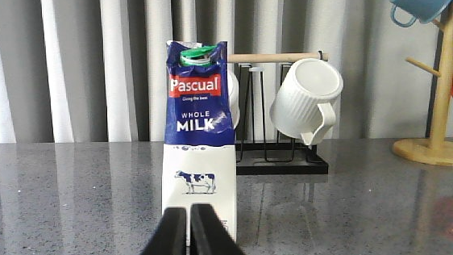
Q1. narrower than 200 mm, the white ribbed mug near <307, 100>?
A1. Yes.

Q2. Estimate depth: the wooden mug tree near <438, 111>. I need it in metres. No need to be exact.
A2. About 0.66 m.

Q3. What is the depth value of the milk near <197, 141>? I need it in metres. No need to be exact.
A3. About 0.36 m.

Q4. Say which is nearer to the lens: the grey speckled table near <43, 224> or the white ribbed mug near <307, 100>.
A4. The grey speckled table.

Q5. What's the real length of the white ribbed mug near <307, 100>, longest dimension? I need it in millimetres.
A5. About 118 mm.

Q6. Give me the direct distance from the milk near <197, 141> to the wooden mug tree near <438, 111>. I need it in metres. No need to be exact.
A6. About 0.50 m.

